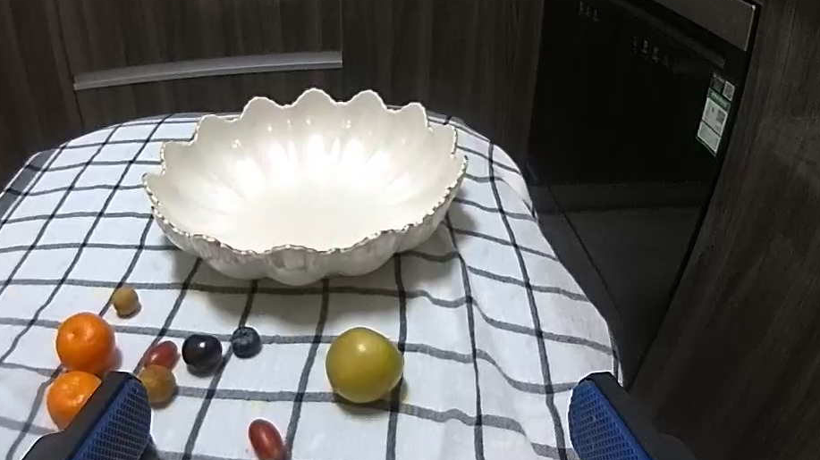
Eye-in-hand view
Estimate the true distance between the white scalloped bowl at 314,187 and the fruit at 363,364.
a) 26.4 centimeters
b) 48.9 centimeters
a
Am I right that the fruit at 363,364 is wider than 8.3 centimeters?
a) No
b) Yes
a
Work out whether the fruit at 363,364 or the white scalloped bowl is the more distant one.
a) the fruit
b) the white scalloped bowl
b
